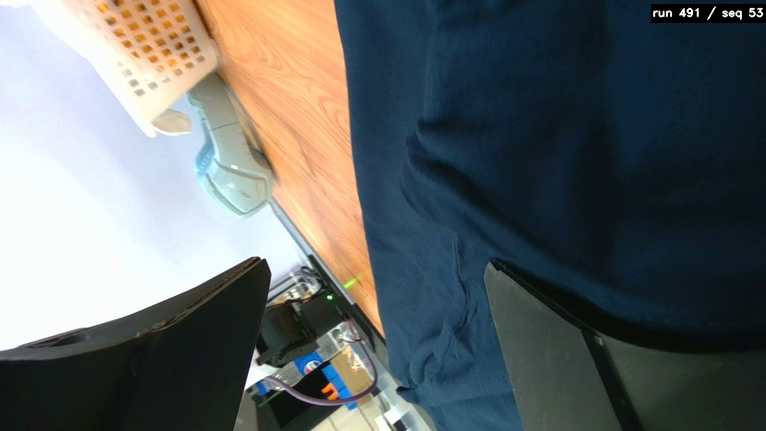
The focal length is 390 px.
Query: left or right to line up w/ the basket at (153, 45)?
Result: left
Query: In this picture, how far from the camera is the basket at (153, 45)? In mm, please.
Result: 364
